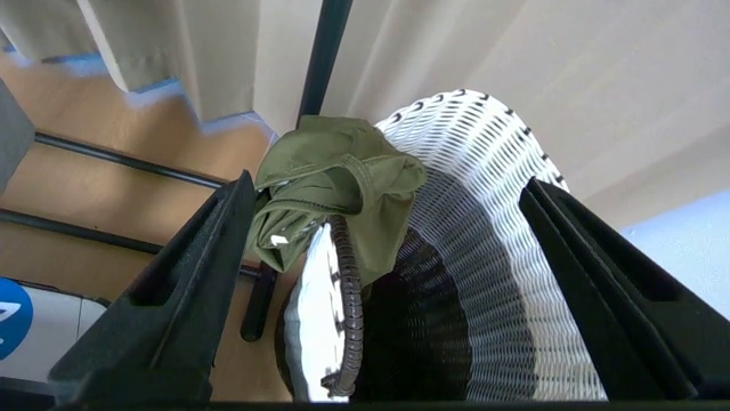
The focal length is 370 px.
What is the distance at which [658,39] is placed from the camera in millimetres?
495

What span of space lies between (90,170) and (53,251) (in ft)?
0.538

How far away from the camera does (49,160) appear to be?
0.696 m

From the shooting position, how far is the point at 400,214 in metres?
0.331

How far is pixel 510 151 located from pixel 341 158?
1.008 feet

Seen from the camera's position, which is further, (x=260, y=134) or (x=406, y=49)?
(x=260, y=134)

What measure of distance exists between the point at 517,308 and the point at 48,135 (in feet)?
2.971

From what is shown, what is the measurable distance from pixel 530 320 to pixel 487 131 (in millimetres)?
273

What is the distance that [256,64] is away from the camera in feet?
2.377

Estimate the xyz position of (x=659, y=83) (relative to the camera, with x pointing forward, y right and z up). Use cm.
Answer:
(54.6, 44.2, 18.6)

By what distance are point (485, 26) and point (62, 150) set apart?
0.799m

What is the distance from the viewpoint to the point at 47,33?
70.7cm

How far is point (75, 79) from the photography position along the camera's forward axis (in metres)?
0.754

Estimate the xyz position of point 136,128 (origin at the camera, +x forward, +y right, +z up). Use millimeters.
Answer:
(763, -477, 167)

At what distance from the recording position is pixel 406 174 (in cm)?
30.8

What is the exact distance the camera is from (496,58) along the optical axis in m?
0.576

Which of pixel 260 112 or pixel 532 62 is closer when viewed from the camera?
pixel 532 62

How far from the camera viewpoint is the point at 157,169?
745mm

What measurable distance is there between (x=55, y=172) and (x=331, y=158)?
0.683 meters

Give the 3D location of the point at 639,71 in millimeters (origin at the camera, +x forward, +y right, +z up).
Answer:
(539, 406, 202)
